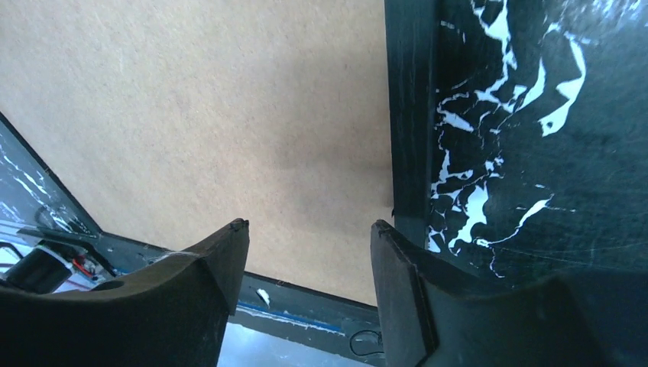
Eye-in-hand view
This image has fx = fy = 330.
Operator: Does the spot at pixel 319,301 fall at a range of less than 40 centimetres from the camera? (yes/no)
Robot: Yes.
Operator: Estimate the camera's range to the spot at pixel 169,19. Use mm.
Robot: 141 millimetres.
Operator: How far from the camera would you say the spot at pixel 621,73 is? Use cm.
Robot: 10.2 centimetres.
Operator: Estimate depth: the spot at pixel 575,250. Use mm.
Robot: 150 millimetres.
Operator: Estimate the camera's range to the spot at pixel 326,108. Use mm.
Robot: 141 millimetres.
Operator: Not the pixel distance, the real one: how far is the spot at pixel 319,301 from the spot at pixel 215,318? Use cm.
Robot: 18.5 centimetres.
